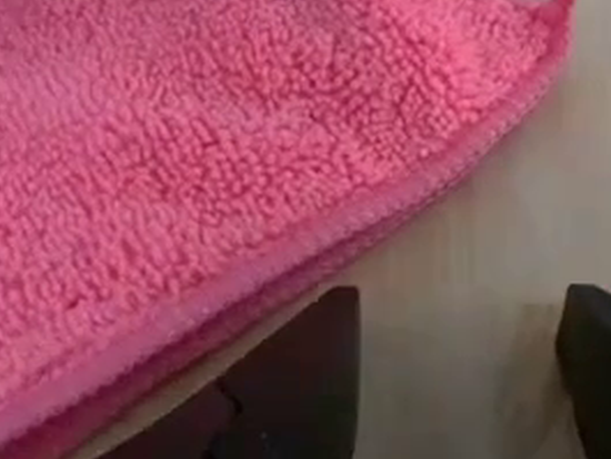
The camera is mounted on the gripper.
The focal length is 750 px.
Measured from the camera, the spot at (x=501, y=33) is 4.9 inches away.
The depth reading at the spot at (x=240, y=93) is 5.0 inches.
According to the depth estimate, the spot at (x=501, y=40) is 4.8 inches from the camera.
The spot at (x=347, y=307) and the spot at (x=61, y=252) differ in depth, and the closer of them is the spot at (x=347, y=307).
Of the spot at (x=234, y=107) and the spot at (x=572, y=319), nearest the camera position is the spot at (x=572, y=319).
